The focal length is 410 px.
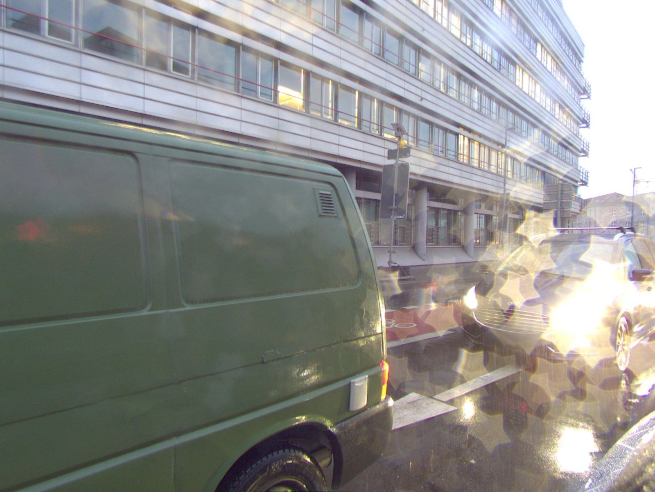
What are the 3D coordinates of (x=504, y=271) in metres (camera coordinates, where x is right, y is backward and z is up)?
(2.59, -6.13, -0.35)

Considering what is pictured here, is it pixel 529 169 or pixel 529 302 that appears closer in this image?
pixel 529 302

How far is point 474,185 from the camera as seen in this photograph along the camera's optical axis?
24932 millimetres

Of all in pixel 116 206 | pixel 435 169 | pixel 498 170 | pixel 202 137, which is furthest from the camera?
pixel 498 170

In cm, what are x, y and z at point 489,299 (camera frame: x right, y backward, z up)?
(204, -528, -65)

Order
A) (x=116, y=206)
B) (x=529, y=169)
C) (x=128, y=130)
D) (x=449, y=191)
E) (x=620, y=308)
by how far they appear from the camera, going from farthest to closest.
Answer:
(x=529, y=169), (x=449, y=191), (x=620, y=308), (x=128, y=130), (x=116, y=206)

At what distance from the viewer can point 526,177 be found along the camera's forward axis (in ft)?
106

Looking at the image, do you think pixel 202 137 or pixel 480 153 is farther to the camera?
pixel 480 153

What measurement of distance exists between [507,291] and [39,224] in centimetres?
529

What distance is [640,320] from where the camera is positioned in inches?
219

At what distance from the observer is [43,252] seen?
3.66 feet

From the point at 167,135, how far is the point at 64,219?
520 millimetres

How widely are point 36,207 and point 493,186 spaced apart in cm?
2842

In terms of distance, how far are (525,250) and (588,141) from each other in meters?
49.0

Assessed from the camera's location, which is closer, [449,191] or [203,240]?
[203,240]

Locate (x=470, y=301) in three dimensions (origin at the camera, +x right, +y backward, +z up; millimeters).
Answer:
(1949, -5676, -734)

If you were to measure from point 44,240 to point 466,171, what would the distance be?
81.4 feet

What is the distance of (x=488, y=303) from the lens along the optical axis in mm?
5388

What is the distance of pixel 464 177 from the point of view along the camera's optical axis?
77.5ft

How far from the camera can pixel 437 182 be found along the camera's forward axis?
2186cm

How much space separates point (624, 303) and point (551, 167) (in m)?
35.5

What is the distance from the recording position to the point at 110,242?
115cm

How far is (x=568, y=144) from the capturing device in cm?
4117
